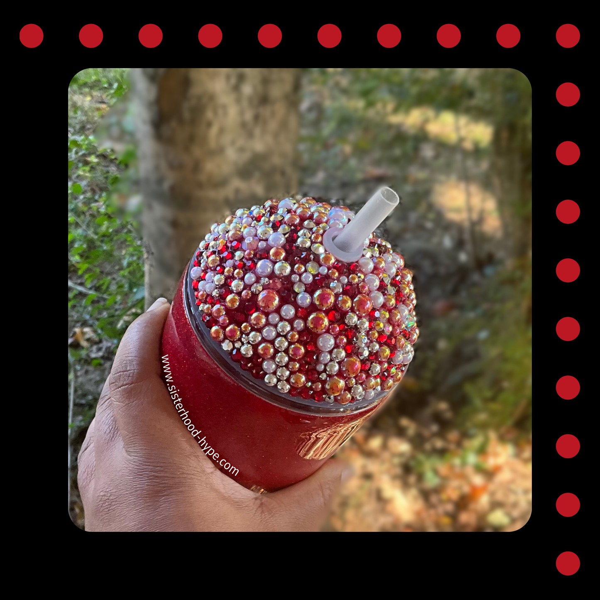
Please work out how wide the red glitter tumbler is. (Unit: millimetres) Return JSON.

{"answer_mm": 104}

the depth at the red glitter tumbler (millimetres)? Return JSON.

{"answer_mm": 435}

